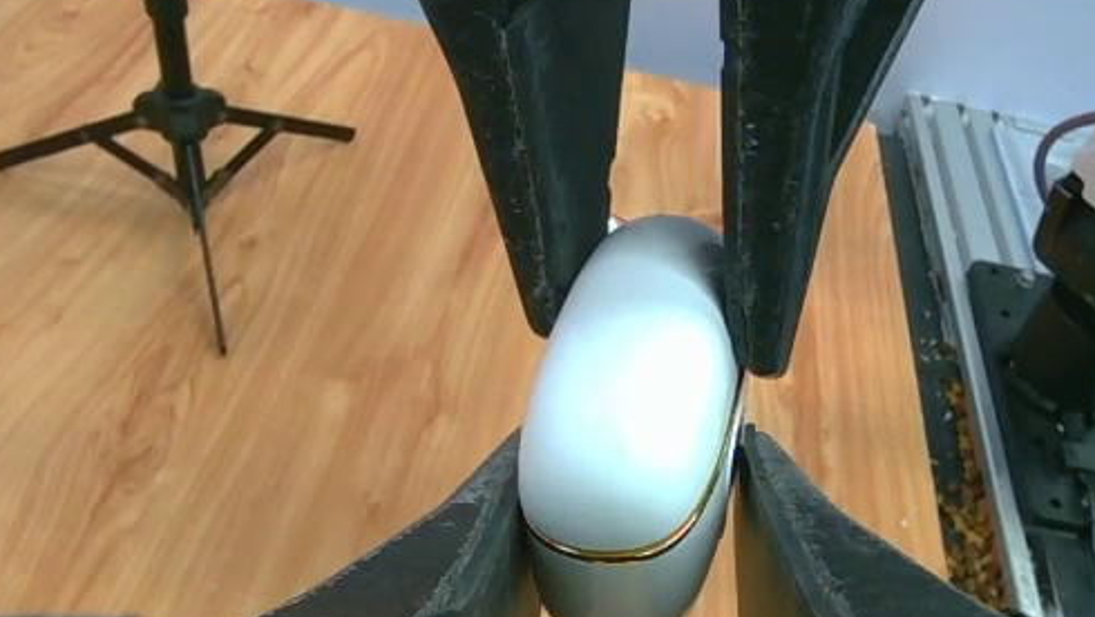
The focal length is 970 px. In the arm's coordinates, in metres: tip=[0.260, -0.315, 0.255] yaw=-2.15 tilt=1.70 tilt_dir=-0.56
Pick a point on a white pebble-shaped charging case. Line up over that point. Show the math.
White pebble-shaped charging case: pixel (631, 425)
Going straight down, the gripper lands at: (642, 446)
Gap right in the picture ~ -0.006 m
Gap up in the picture ~ -0.026 m (measured in the arm's xy plane; from this camera angle, the point appears above the landing spot)
Picture right, in the arm's axes = (cos(yaw), sin(yaw)) = (cos(-2.15), sin(-2.15)) = (-0.547, -0.837)
Picture up, in the arm's axes = (-sin(yaw), cos(yaw)) = (0.837, -0.547)
Move = gap right * picture right + gap up * picture up = -0.006 * (-0.547, -0.837) + (-0.026) * (0.837, -0.547) = (-0.018, 0.019) m
Target = tip + move = (0.260, -0.315) + (-0.018, 0.019) = (0.242, -0.296) m
Length of the move = sqrt((-0.018)**2 + 0.019**2) = 0.026 m
Lined up before the move (within 0.02 m)? 0.026 >= 0.02, so no
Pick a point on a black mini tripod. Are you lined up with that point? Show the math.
Black mini tripod: pixel (175, 124)
Going straight down, the gripper lands at: (642, 446)
Gap right in the picture ~ -0.207 m
Gap up in the picture ~ 0.311 m
Picture right, in the arm's axes = (cos(yaw), sin(yaw)) = (cos(-2.15), sin(-2.15)) = (-0.547, -0.837)
Picture up, in the arm's axes = (-sin(yaw), cos(yaw)) = (0.837, -0.547)
Move = gap right * picture right + gap up * picture up = -0.207 * (-0.547, -0.837) + 0.311 * (0.837, -0.547) = (0.374, 0.003) m
Target = tip + move = (0.260, -0.315) + (0.374, 0.003) = (0.634, -0.312) m
Length of the move = sqrt(0.374**2 + 0.003**2) = 0.374 m
Lined up (within 0.02 m)? 0.374 >= 0.02, so no
